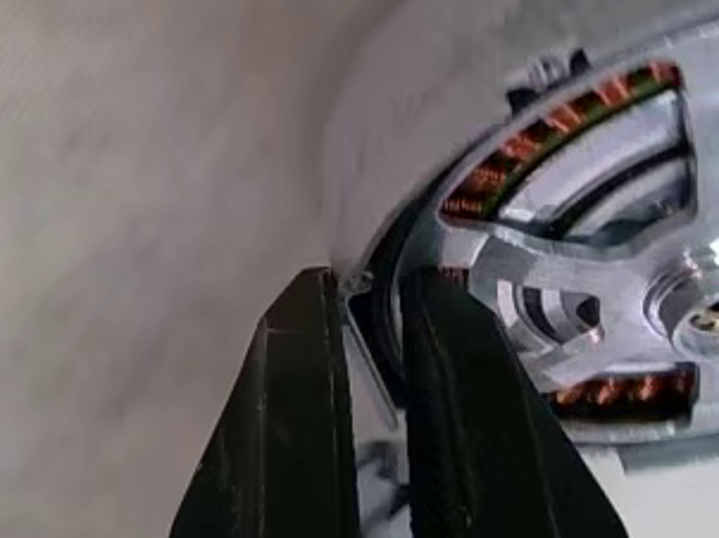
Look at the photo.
- Report the point-to-point distance between the spot at (689, 63) and the spoked rotor located at (717, 284). (in m) Tell me briefly.
- Looks like 0.026 m.
- What's the camera's distance to the spoked rotor located at (717, 284) in m? Tell me briefly.
- Depth: 0.097 m.
- hey which is further back, the spot at (639, 48) or the spot at (148, 186)
Answer in a sentence.
- The spot at (148, 186) lies farther out.
- Tell me the distance from the camera to the spot at (113, 91). (in m) Answer in a sentence.
- I'd say 0.108 m.
- Depth estimate for the spot at (689, 63), please. (in m) Answer in a sentence.
- It's roughly 0.080 m from the lens.
